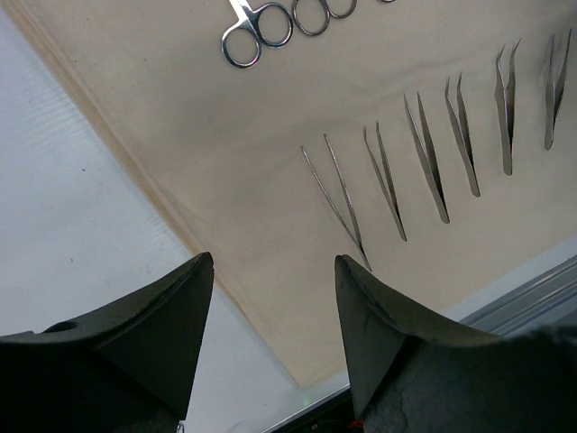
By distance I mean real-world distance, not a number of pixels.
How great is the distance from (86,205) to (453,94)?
306 mm

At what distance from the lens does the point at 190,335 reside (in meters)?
0.12

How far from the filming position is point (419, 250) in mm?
350

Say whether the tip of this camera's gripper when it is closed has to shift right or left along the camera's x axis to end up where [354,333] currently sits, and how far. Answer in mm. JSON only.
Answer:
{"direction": "right", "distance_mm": 26}

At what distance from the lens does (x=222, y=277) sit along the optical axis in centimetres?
31.0

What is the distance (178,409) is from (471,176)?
0.32 meters

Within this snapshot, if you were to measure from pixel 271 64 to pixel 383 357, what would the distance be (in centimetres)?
22.9

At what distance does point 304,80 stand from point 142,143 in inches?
4.99

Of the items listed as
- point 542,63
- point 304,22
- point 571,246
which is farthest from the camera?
point 571,246

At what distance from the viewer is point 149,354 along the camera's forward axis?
82 mm

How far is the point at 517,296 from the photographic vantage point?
413mm

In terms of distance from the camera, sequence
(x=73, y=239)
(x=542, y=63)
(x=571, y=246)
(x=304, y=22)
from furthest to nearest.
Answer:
(x=571, y=246)
(x=542, y=63)
(x=73, y=239)
(x=304, y=22)

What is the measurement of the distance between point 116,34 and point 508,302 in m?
0.47

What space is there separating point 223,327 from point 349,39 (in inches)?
10.54

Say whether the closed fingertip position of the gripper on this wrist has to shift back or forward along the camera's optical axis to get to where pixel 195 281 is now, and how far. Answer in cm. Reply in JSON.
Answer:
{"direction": "back", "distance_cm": 2.9}

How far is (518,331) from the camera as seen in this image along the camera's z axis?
17.22 inches

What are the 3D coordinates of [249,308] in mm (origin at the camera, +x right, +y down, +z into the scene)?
(-35, 81, 329)

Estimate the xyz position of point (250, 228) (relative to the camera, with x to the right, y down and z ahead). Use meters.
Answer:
(-0.031, 0.007, 0.299)

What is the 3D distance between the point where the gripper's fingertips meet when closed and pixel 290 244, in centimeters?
16.4

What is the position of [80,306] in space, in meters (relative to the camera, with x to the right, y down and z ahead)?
(-0.172, 0.072, 0.294)

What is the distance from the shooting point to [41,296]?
0.929 feet

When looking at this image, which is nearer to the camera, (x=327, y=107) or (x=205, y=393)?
(x=327, y=107)

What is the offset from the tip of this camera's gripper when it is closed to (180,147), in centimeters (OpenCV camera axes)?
(-7.3, -7.1, 11.2)

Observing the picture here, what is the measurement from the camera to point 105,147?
25.1 cm

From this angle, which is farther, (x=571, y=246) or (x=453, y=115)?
(x=571, y=246)

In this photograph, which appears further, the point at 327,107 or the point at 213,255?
the point at 213,255

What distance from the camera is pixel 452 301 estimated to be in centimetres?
38.9
